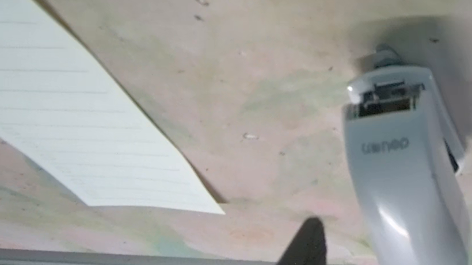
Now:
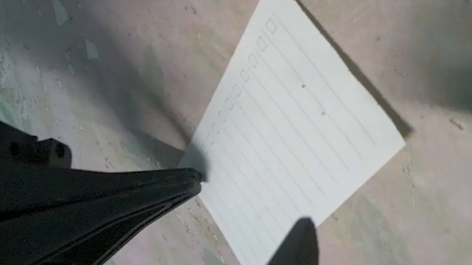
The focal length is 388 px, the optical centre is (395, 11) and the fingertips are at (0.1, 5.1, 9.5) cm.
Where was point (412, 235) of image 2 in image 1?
[149, 84]
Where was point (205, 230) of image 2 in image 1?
out of view
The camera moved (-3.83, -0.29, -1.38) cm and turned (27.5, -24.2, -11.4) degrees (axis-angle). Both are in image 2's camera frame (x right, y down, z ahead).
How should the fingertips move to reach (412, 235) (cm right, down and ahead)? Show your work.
Match in image 1: (149, 84)
Lens distortion: small
Corrected for the turn = (149, 84) rotated by (-27.5, 24.2, 11.4) degrees = (289, 240)
Shift in x = 289 - 412 = -123 px
Pixels from centre = 289 - 395 = -106 px
Depth = (focal length * move right - pixels from centre * move ahead) / shift = (388 * (-3.83) - (-106) * (-1.38)) / (-123) = (-1486.04 - 146.28) / (-123) = -1632.32 / (-123) = 13.3 cm
Right of the camera ~ 0.6 cm
Down from the camera ~ 7.2 cm
From the fingertips = (right, down, depth) - fingertips = (0.6, 7.2, 13.3) - (0.1, 5.1, 9.5) = (0.5, 2.1, 3.8) cm
Between the fingers? no
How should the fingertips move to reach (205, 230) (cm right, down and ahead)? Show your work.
Match in image 1: out of view, so can't triangulate
Depth ~ 21.3 cm
Right of the camera ~ -10.5 cm
Down from the camera ~ 11.2 cm
From the fingertips = (right, down, depth) - fingertips = (-10.5, 11.2, 21.3) - (0.1, 5.1, 9.5) = (-10.6, 6.1, 11.8) cm
Between the fingers? no
